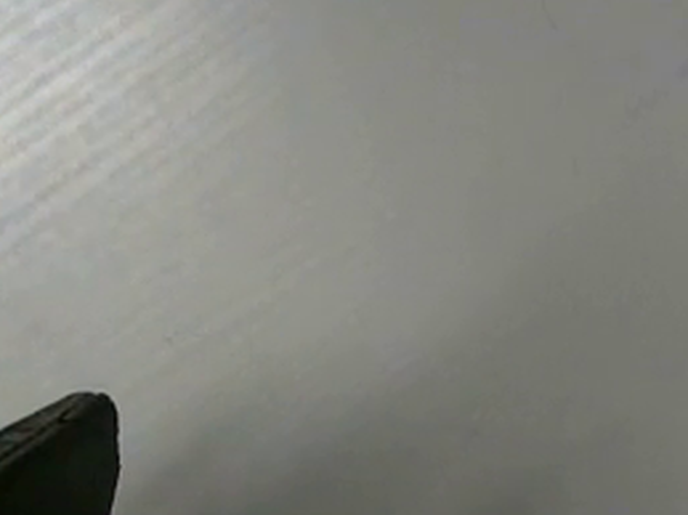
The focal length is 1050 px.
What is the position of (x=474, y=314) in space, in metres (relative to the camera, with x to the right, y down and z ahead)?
(0.032, 0.014, 0.255)

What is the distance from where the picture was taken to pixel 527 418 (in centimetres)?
25.7

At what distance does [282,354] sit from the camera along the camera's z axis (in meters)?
0.248

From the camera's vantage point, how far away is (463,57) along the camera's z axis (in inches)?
9.99

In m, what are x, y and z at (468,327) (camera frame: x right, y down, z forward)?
(0.031, 0.017, 0.254)

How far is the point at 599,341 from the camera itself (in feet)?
0.851

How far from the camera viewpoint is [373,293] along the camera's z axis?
0.823 ft

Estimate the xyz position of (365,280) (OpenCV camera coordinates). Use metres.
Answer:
(0.006, 0.006, 0.251)

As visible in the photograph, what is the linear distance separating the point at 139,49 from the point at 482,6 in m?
0.082

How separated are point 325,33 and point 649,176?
8.9 centimetres

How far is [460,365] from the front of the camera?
254 mm

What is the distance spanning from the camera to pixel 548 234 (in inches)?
10.12

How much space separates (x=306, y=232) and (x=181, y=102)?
4.1 centimetres

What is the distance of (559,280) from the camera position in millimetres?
258

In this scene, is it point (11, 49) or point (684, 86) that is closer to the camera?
point (11, 49)

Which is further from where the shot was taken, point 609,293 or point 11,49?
point 609,293

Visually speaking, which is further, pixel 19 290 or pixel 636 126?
pixel 636 126

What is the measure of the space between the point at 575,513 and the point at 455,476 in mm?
33

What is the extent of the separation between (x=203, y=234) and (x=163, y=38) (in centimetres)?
4.5

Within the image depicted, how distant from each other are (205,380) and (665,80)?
5.37 inches

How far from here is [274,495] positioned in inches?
9.76
